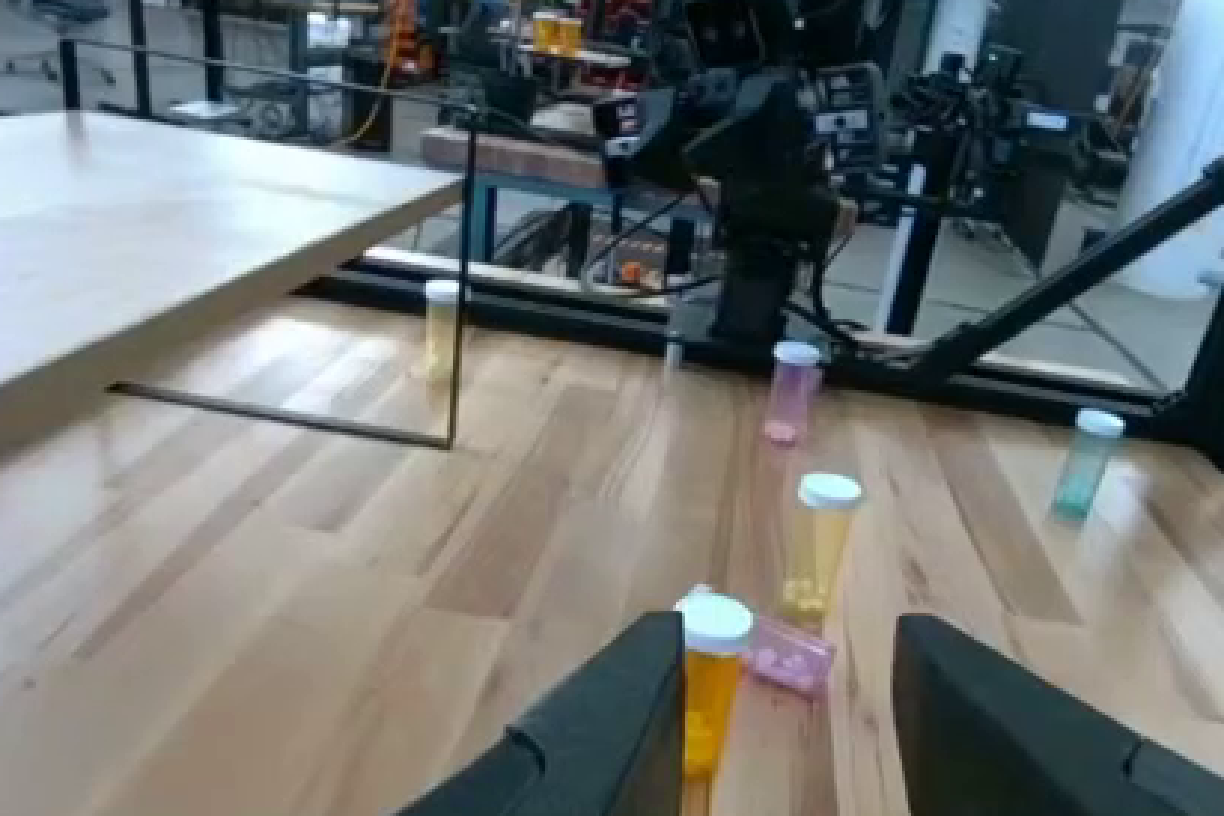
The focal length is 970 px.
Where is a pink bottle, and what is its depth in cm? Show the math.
Pixel: (802, 364)
Opposite edges: (786, 441), (800, 343)
Apparent span = sqrt((800 - 786)^2 + (441 - 343)^2) = 99 px
Real span: about 6.5 cm
Depth = focal length * real span / apparent span = 970 * 6.5 / 99 = 63.7 cm
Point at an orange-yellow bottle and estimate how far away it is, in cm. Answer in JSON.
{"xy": [716, 614], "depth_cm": 32.1}
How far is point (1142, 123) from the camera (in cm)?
386.7
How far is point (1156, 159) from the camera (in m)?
3.835
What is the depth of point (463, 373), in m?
0.657
